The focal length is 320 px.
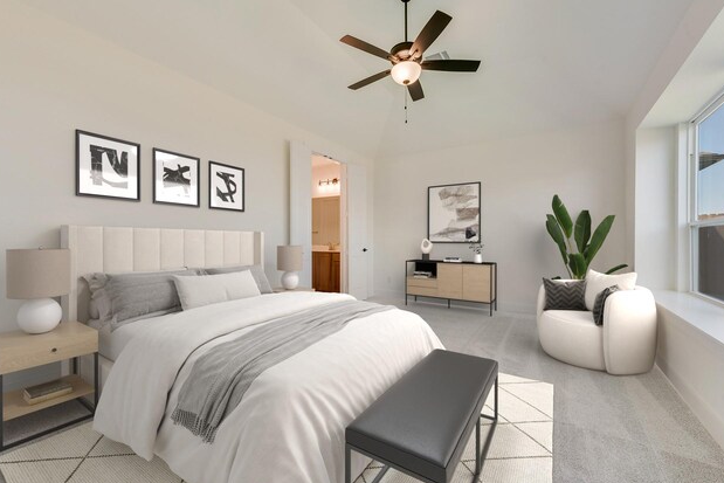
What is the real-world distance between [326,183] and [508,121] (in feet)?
12.2

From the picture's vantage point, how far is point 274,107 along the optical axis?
409 cm

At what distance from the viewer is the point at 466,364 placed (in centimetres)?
176

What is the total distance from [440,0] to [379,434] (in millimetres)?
3545

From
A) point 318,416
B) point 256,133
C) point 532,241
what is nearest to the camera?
point 318,416

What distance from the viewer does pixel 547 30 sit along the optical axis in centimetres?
319

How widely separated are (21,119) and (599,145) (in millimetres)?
6103

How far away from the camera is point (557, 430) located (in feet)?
6.25

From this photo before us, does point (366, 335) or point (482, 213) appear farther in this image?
point (482, 213)

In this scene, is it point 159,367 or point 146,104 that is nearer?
point 159,367

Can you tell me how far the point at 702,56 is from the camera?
221cm

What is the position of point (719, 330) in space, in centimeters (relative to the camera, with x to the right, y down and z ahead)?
(227, 56, 198)

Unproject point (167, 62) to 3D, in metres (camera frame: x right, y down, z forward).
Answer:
(-1.87, -1.72, 3.06)

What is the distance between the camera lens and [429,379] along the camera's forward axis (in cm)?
157

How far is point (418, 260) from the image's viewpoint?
18.3 feet

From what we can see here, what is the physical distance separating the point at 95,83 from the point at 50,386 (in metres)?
2.32

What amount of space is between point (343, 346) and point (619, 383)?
2424 millimetres

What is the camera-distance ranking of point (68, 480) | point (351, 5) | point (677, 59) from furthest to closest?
point (351, 5)
point (677, 59)
point (68, 480)

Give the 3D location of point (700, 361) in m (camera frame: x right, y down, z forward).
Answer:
(2.23, 0.79, 2.06)

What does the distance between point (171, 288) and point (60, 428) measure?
1.01 meters

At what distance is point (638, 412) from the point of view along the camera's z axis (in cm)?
210

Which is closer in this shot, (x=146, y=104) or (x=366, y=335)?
(x=366, y=335)

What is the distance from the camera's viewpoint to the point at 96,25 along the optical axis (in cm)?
257
